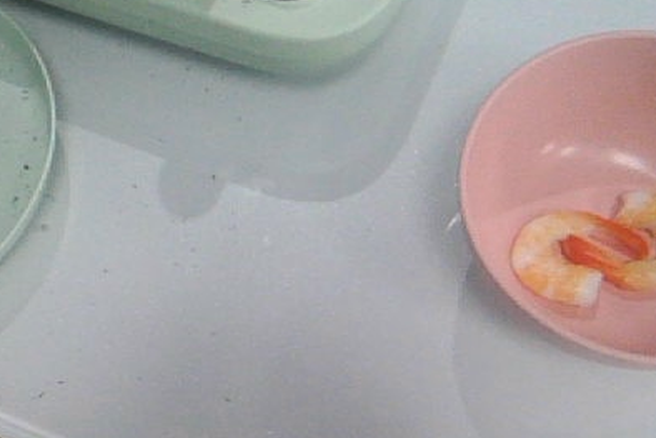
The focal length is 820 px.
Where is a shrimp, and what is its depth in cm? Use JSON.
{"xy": [541, 263], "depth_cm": 34.0}
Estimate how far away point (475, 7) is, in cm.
40.6
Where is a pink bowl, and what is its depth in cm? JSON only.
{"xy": [611, 114], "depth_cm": 34.5}
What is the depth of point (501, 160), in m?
0.336
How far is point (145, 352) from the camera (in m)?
0.360
